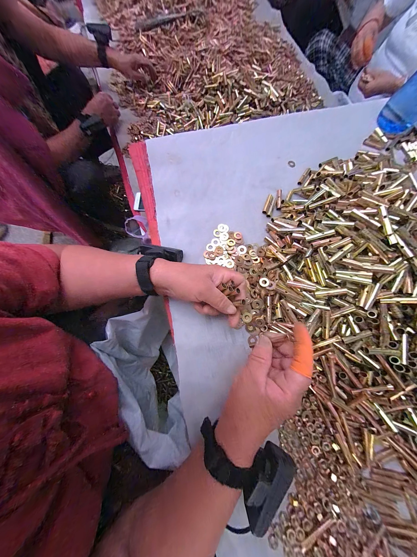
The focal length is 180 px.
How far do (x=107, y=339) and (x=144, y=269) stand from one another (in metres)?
0.193

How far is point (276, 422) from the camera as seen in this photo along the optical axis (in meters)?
0.185

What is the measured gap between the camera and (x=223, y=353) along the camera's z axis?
0.285m

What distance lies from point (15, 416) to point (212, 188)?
0.404 meters

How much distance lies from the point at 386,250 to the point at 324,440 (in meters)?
0.291

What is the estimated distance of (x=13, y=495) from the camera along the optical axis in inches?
5.48

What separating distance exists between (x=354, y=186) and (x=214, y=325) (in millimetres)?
351

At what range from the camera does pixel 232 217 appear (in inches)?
13.87

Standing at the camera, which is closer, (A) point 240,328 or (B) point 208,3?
(A) point 240,328

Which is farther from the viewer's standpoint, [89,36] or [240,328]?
[89,36]

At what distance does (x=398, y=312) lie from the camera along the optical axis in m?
0.256

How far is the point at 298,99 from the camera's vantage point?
0.691 metres

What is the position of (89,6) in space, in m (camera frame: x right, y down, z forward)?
(-0.612, -1.394, 0.899)

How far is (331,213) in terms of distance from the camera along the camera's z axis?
291mm

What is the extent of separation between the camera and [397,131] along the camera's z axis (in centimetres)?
42.3

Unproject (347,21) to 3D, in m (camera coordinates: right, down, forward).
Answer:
(0.851, -1.576, 1.076)

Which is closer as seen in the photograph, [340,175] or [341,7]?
[340,175]

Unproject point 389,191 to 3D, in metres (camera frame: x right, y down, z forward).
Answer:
(0.281, -0.135, 0.273)

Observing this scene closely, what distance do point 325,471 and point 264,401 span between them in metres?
0.192

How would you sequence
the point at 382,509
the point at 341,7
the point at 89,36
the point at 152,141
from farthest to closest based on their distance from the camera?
the point at 341,7, the point at 89,36, the point at 152,141, the point at 382,509

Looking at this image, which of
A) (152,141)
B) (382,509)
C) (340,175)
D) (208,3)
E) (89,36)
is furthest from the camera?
(208,3)

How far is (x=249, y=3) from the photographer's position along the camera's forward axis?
912mm

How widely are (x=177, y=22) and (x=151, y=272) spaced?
123.9 cm
